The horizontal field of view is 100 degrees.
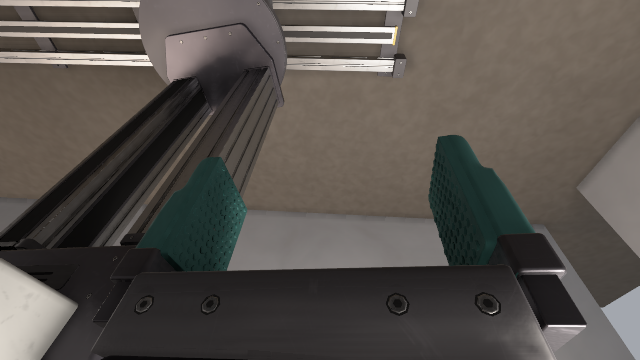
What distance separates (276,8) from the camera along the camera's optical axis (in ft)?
2.991

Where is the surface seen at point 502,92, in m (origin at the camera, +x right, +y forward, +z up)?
(0.732, 1.091, 0.351)

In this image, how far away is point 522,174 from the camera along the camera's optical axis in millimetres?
1362

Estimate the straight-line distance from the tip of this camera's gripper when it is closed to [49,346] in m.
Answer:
0.310

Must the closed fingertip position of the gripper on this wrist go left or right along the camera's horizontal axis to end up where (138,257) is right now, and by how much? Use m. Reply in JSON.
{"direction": "left", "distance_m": 0.061}

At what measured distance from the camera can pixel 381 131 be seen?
1.249 metres

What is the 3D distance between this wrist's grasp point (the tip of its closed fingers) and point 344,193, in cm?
141.2

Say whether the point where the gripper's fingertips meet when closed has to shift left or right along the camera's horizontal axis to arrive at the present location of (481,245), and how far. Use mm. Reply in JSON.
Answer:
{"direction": "right", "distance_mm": 41}

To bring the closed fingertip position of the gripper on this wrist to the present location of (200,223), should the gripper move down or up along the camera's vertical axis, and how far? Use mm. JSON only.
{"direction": "down", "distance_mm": 18}

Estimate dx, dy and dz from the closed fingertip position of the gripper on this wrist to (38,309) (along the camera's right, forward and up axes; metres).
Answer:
(-0.250, 0.106, -0.114)

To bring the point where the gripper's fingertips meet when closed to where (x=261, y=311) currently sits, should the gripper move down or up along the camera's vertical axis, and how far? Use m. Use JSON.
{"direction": "down", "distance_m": 0.031}

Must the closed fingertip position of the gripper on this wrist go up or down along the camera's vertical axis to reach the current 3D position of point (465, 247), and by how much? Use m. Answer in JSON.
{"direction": "down", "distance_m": 0.022}

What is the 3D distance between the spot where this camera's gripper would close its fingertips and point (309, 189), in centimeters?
140.3

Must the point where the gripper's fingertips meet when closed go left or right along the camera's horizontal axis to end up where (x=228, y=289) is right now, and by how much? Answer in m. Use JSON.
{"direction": "left", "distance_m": 0.027}

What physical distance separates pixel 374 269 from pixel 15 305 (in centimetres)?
31.6

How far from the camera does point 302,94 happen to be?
1153 mm

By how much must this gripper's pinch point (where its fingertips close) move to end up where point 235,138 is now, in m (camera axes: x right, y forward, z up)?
(-0.185, 0.451, 0.088)

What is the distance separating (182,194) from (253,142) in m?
0.576

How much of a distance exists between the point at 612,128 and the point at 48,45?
2.343 metres

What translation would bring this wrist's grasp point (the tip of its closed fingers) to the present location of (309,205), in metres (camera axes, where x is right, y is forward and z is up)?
(-0.067, 1.491, -0.153)
